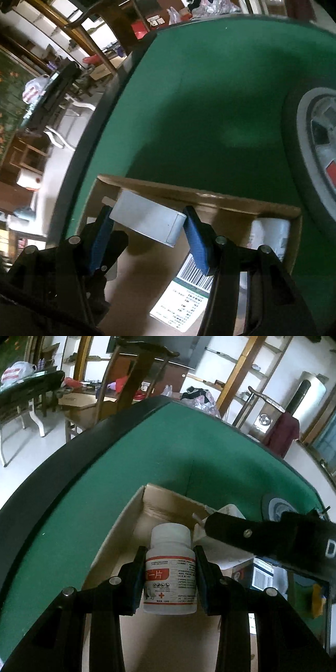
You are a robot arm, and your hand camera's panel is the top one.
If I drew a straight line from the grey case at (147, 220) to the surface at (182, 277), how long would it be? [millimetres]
Around 50 mm.
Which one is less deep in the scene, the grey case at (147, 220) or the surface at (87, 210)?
Should be the grey case at (147, 220).
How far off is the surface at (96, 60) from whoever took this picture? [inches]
Roughly 65 in from the viewpoint.
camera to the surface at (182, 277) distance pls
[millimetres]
93 mm.
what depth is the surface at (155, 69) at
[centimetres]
It's roughly 27 cm from the lens.
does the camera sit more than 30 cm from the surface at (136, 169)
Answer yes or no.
No
